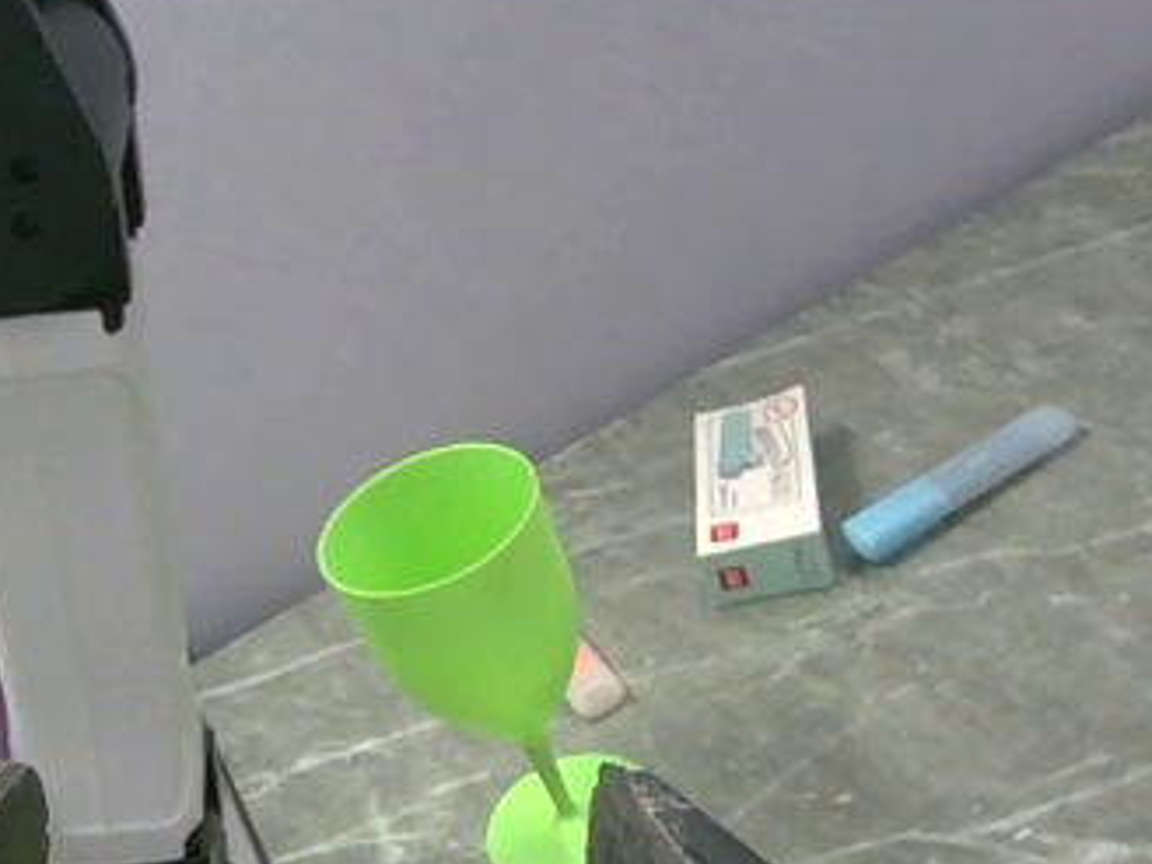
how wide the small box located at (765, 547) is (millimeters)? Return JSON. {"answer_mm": 51}
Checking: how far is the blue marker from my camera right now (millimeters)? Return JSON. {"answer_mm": 670}
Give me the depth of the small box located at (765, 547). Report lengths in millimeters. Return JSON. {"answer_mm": 667}
